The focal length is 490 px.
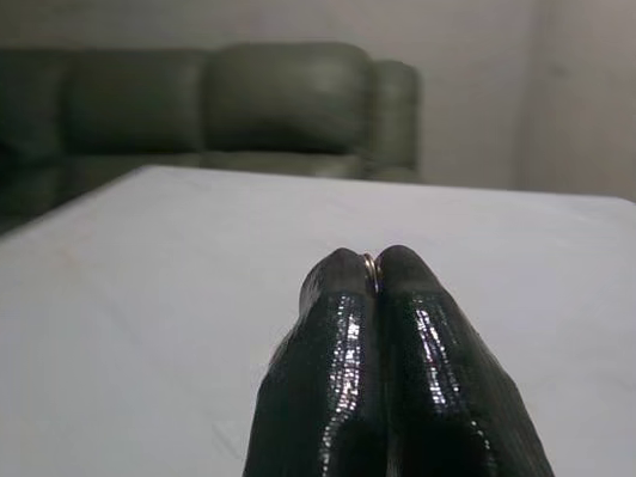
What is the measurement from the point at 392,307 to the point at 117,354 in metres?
0.310

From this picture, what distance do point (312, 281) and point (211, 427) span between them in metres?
0.216

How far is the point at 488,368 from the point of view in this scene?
64 mm

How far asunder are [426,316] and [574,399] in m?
0.285

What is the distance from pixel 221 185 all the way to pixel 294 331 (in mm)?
806

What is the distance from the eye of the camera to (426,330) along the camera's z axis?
0.067 meters

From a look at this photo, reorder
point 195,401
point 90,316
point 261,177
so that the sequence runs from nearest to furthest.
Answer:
point 195,401
point 90,316
point 261,177

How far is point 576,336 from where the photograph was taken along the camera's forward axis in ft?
1.202

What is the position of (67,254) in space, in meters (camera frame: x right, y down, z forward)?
(-0.251, 0.015, 0.491)

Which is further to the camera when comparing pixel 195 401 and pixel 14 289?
pixel 14 289

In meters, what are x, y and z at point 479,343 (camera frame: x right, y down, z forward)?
(0.024, 0.015, 0.071)

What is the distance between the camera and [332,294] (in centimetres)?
7.4

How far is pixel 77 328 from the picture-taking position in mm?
366

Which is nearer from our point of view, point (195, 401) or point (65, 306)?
point (195, 401)

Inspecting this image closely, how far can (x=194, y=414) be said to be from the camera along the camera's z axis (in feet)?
0.929

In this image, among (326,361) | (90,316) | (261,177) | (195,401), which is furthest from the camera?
(261,177)

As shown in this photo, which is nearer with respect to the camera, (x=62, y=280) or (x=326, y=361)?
(x=326, y=361)

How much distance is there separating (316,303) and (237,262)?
0.411 metres

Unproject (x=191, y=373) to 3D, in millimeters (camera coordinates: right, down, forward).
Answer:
(-82, 88, 318)

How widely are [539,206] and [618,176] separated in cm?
26.2

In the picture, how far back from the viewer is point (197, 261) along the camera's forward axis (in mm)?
481

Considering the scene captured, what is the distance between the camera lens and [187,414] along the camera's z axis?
283 millimetres

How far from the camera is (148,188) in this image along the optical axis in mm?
845
